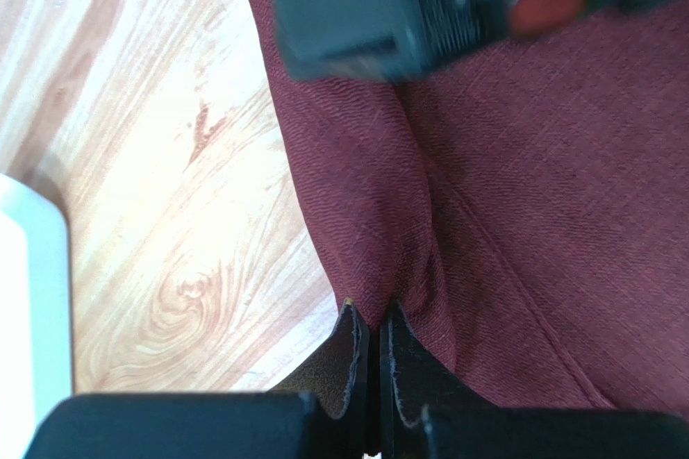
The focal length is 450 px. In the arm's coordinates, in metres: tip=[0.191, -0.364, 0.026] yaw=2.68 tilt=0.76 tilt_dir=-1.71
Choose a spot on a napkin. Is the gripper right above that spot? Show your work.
Napkin: pixel (539, 194)
Spot straight below the gripper: (389, 299)
Gap right in the picture ≈ 0.049 m
Gap up in the picture ≈ 0.039 m
Picture right, in the arm's axes = (cos(yaw), sin(yaw)) = (cos(2.68), sin(2.68)) = (-0.895, 0.445)
Picture up, in the arm's axes = (-sin(yaw), cos(yaw)) = (-0.445, -0.895)
Move = gap right × picture right + gap up × picture up = 0.049 × (-0.895, 0.445) + 0.039 × (-0.445, -0.895) = (-0.061, -0.013) m
Target = tip + move = (0.191, -0.364) + (-0.061, -0.013) = (0.130, -0.377) m
Length of the move = √((-0.061)² + (-0.013)²) = 0.062 m
Lined up (within 0.02 m)? 0.062 ≥ 0.02, so no
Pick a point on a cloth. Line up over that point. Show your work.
Cloth: pixel (607, 208)
Spot straight below the gripper: (389, 299)
Gap right in the picture ≈ 0.068 m
Gap up in the picture ≈ 0.035 m
Picture right, in the arm's axes = (cos(yaw), sin(yaw)) = (cos(2.68), sin(2.68)) = (-0.895, 0.445)
Picture up, in the arm's axes = (-sin(yaw), cos(yaw)) = (-0.445, -0.895)
Move = gap right × picture right + gap up × picture up = 0.068 × (-0.895, 0.445) + 0.035 × (-0.445, -0.895) = (-0.076, -0.001) m
Target = tip + move = (0.191, -0.364) + (-0.076, -0.001) = (0.115, -0.365) m
Length of the move = √((-0.076)² + (-0.001)²) = 0.076 m
Already lined up (within 0.02 m)? 0.076 ≥ 0.02, so no
